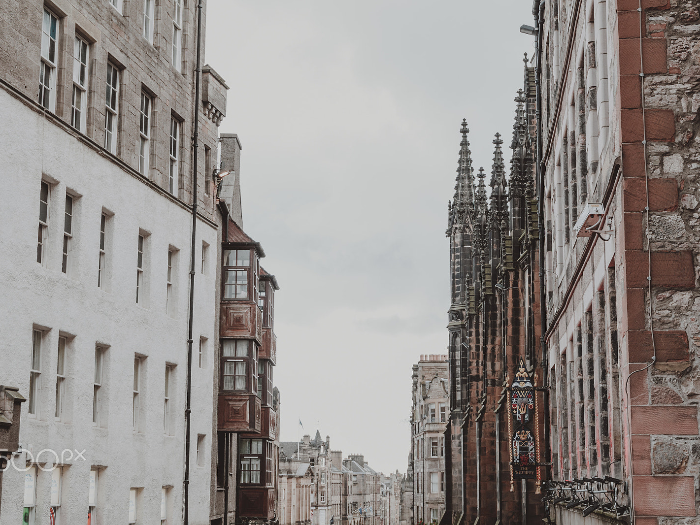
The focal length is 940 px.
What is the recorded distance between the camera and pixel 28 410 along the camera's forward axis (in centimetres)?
1907

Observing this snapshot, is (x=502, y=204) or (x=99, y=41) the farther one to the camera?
(x=502, y=204)

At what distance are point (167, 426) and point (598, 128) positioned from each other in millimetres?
16343

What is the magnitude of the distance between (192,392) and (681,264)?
756 inches

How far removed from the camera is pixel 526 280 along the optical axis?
33.7 meters

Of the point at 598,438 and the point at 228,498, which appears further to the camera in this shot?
the point at 228,498

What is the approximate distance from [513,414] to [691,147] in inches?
566

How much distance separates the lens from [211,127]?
3065cm

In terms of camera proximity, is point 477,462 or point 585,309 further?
point 477,462

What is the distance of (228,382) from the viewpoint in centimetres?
3194

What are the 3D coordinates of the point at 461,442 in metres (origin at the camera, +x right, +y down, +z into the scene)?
(5.58, 9.04, 46.99)

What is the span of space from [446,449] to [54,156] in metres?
36.4

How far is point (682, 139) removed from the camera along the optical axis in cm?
1141

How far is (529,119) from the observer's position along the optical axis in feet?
120

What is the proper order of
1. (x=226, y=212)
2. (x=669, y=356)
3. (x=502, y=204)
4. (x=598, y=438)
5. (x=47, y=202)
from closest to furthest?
(x=669, y=356), (x=598, y=438), (x=47, y=202), (x=226, y=212), (x=502, y=204)

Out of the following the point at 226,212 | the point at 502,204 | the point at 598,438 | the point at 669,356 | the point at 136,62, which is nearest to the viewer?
the point at 669,356

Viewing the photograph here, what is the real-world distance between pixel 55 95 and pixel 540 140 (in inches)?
492

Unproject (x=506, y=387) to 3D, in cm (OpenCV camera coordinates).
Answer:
(530, 424, 3174)

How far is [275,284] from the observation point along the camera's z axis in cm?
4031

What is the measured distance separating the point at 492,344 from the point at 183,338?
17.1 m

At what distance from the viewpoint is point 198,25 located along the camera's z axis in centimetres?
2981

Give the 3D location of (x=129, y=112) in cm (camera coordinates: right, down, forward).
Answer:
(-575, -392, 2453)

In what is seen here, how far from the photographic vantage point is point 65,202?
20943 millimetres
